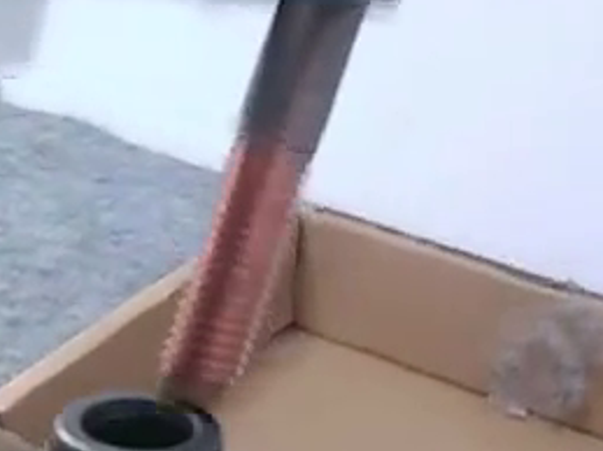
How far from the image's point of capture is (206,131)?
46.2 cm

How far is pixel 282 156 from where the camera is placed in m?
0.111

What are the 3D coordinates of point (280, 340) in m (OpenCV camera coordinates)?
(-0.006, 0.036, 0.323)

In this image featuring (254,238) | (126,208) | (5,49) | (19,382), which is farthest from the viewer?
(126,208)

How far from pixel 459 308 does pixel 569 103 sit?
12.9cm

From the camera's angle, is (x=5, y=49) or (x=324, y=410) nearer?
(x=5, y=49)

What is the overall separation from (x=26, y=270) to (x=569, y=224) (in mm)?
208

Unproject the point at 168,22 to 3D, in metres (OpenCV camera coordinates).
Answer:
(-0.058, -0.088, 0.455)

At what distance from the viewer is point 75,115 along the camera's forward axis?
0.485 meters

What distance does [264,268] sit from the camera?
11.5cm

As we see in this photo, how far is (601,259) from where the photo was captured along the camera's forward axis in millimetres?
415

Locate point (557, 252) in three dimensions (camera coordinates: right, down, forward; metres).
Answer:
(0.099, 0.011, 0.420)

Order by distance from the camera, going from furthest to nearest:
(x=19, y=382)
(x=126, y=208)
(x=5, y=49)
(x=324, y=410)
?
(x=126, y=208) > (x=324, y=410) > (x=19, y=382) > (x=5, y=49)

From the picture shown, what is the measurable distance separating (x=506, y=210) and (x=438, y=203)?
0.027m

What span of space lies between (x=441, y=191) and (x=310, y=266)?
0.123 metres

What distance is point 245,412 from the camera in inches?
11.14

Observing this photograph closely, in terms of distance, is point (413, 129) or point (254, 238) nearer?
point (254, 238)

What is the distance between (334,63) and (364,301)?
0.705ft

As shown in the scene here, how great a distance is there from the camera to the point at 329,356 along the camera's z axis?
1.053 feet

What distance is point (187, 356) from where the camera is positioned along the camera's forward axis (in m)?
0.116

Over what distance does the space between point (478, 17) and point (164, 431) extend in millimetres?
319

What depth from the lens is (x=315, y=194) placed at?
452mm

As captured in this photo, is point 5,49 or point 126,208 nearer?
point 5,49
